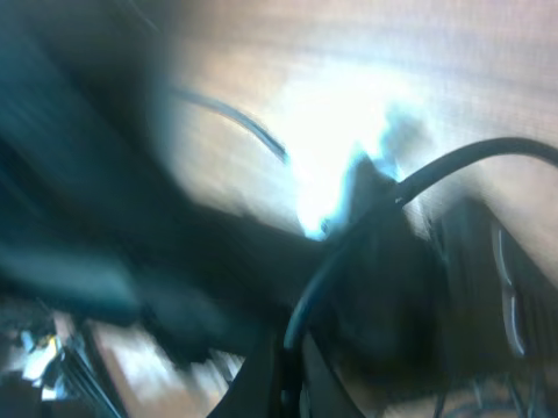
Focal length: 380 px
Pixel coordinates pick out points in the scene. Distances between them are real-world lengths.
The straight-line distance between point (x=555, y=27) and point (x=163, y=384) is 52.5 cm.
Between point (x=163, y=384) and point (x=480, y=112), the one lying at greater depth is point (x=163, y=384).
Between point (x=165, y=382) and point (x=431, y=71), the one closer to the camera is point (x=431, y=71).
